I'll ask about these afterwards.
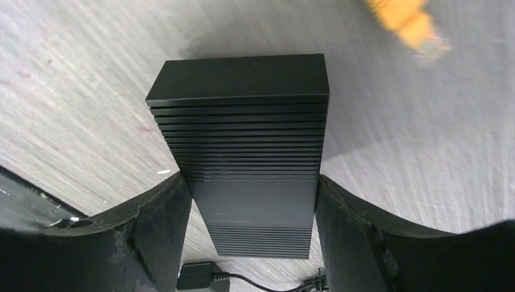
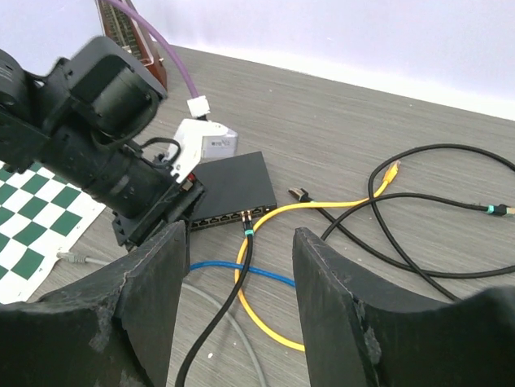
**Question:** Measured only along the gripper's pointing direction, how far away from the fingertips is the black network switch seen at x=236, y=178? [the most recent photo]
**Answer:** Depth-wise, along the approach, the black network switch seen at x=236, y=178 lies in front of the fingers by 10 inches.

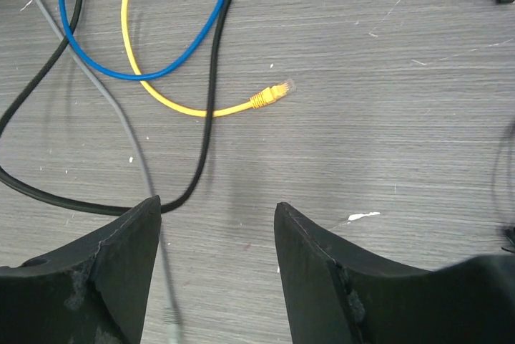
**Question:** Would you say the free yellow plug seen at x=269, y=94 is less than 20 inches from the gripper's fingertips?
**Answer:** Yes.

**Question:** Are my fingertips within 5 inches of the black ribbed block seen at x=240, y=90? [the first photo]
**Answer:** Yes.

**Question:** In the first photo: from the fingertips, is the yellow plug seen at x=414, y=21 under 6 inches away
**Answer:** Yes.

